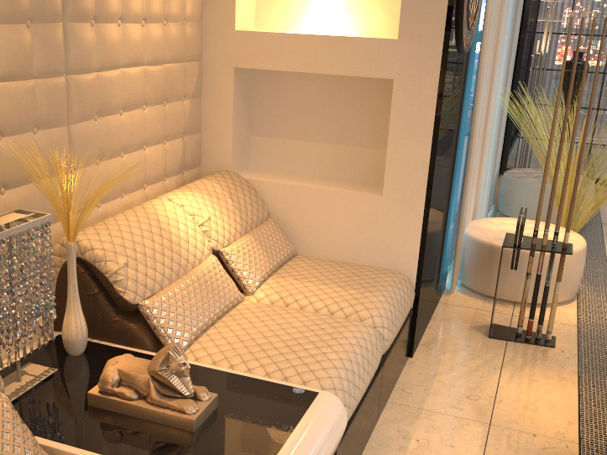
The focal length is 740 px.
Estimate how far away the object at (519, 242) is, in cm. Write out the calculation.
Opposite edges: (523, 207), (513, 269)
Actual span ≈ 31.6 cm
Span in pixels = √((523 - 513)² + (269 - 207)²) = 63 px
Depth = focal length · actual span / span in pixels = 740 · 31.6 / 63 = 371.2 cm
